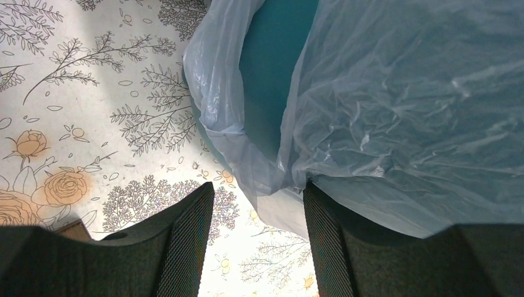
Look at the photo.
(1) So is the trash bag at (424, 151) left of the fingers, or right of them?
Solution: Hmm, right.
